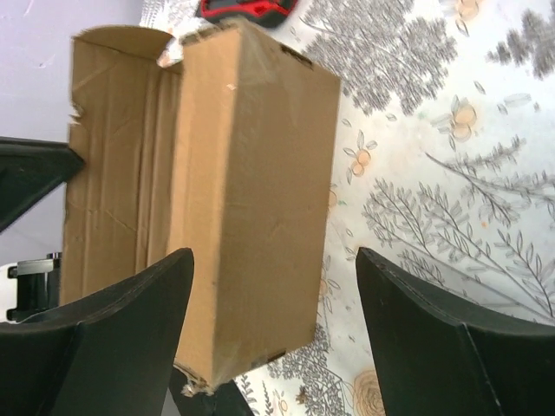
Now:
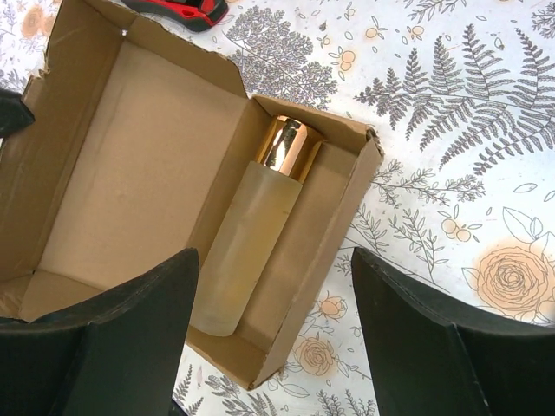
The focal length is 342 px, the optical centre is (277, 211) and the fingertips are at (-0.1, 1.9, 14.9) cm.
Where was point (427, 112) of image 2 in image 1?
out of view
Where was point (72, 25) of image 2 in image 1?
[89, 69]
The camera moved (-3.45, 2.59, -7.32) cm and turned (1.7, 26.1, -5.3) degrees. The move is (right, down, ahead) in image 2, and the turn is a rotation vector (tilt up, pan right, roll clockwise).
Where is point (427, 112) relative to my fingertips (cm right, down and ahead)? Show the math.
In image 1: out of view, so can't triangulate
Estimated depth ≈ 23.8 cm
Right of the camera ≈ 10.6 cm
Down from the camera ≈ -7.0 cm
From the fingertips = (right, down, depth) − fingertips = (10.6, -7.0, 23.8) − (-0.1, 1.9, 14.9) = (10.7, -8.9, 8.9) cm
Between the fingers? no
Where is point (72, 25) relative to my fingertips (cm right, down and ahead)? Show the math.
In image 1: (89, 69)
Lens distortion: small
Corrected for the turn = (89, 69) rotated by (-1.7, -26.1, 5.3) degrees = (-176, -20)
Parallax in x = -176 − 72 = -248 px
Pixels from centre = -176 − 277 = -453 px
Depth = (focal length × move right − pixels from centre × move ahead) ÷ parallax = (342 × (-3.45) − (-453) × (-7.32)) ÷ (-248) = (-1179.9 − 3315.96) ÷ (-248) = -4495.86 ÷ (-248) = 18.1 cm
Right of the camera ≈ -11.0 cm
Down from the camera ≈ -10.0 cm
From the fingertips = (right, down, depth) − fingertips = (-11.0, -10.0, 18.1) − (-0.1, 1.9, 14.9) = (-10.9, -11.9, 3.2) cm
Between the fingers? no
